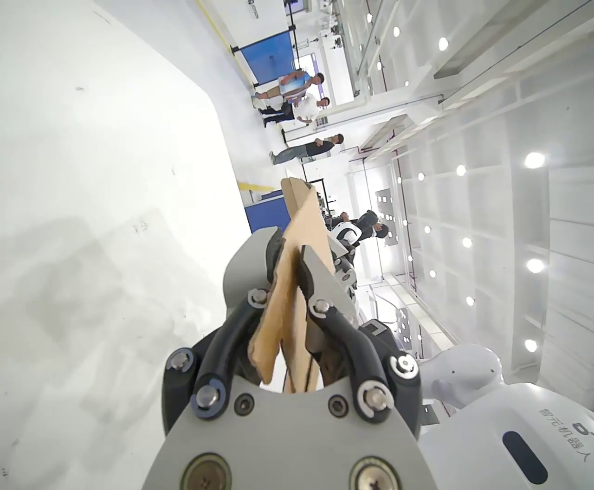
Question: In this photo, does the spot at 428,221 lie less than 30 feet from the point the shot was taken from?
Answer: Yes.

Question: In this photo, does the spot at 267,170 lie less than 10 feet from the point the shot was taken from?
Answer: No.

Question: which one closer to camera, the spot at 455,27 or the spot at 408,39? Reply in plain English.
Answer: The spot at 455,27, I think.

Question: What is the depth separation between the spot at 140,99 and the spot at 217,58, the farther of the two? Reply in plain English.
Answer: The spot at 217,58 is farther by 8.2 feet.

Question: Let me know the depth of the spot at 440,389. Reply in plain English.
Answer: I'd say 1.5 feet.

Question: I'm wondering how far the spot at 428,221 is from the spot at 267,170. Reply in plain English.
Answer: It's about 15.7 feet.

